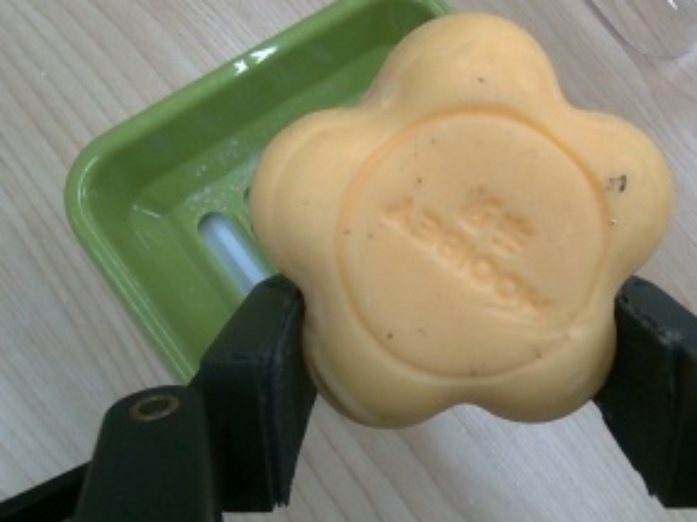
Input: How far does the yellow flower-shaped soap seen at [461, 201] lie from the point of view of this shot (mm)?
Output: It's 66 millimetres away.
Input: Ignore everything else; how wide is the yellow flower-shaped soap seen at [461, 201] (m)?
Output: Close to 0.055 metres.
